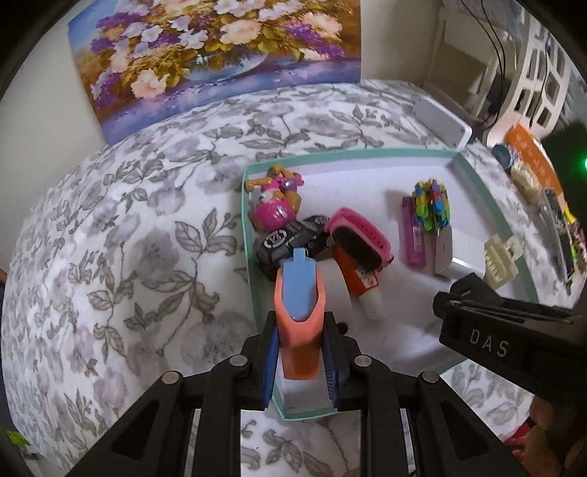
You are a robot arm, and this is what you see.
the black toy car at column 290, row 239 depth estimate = 168 mm.
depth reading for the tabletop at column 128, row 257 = 211 mm.
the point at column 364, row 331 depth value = 172 mm.
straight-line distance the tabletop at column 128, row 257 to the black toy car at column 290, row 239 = 197 mm.
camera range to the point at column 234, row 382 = 67 mm.
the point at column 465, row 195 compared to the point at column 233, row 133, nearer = The point at column 465, row 195.
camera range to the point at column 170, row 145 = 293 mm.
